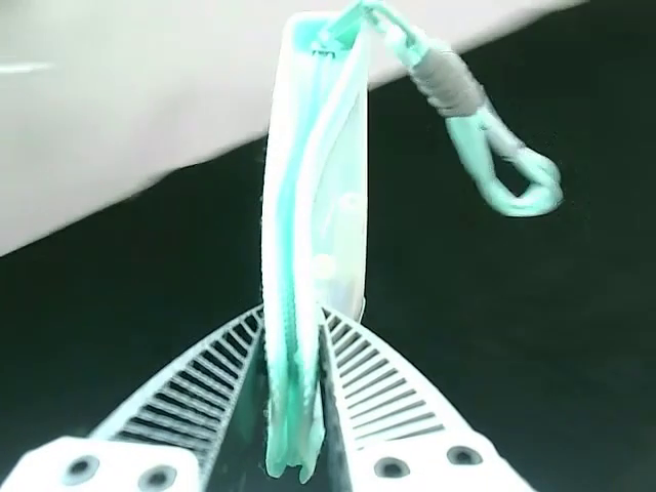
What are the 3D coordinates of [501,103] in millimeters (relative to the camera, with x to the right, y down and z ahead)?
(168, -125, 426)

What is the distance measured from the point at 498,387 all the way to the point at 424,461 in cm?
26.7

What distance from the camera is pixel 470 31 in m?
0.46

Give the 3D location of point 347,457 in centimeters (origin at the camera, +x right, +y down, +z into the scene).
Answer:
(0.5, 3.7, 7.9)

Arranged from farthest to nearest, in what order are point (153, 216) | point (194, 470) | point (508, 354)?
point (153, 216), point (508, 354), point (194, 470)

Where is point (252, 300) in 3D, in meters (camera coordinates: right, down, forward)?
(-0.053, 0.050, 0.383)

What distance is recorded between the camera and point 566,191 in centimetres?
37.2

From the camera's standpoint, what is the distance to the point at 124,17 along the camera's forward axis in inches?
13.92

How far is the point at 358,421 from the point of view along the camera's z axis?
0.09m

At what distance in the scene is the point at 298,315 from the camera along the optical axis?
0.12 metres

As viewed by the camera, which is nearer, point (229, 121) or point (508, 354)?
point (508, 354)

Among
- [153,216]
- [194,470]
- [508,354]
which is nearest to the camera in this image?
[194,470]

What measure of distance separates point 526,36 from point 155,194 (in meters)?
0.39

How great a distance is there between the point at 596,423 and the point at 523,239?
135 mm

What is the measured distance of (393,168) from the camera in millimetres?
417

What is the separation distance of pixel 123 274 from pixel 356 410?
0.38 metres

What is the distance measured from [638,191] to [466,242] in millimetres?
135

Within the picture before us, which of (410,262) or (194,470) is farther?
(410,262)

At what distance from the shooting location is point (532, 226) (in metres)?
0.36

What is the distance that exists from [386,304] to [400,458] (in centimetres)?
28.6

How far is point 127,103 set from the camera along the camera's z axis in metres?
0.43

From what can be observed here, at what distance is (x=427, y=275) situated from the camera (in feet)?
1.19

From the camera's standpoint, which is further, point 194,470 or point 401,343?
point 401,343
